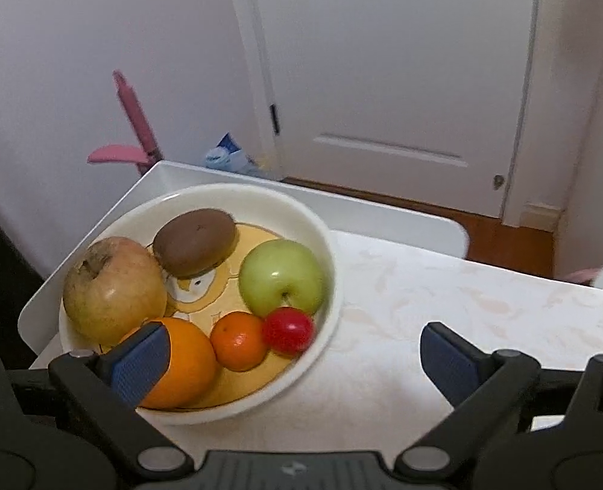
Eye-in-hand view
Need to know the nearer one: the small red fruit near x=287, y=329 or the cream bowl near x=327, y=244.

The small red fruit

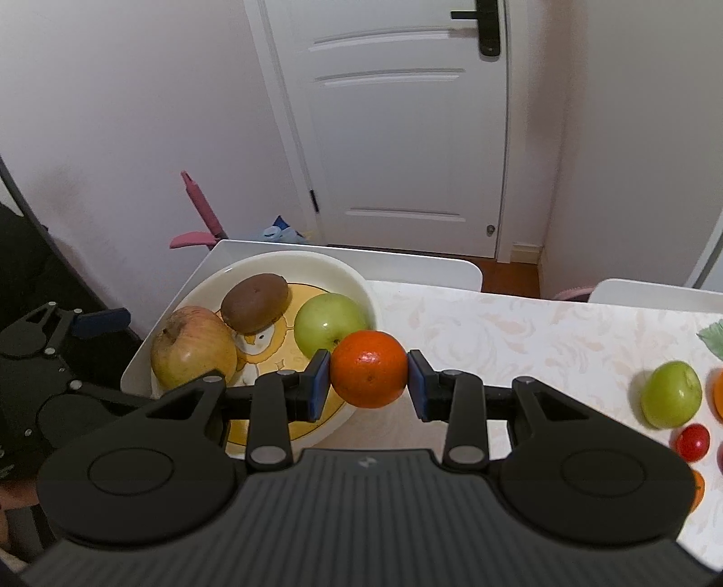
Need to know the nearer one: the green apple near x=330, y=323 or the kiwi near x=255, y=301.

The green apple

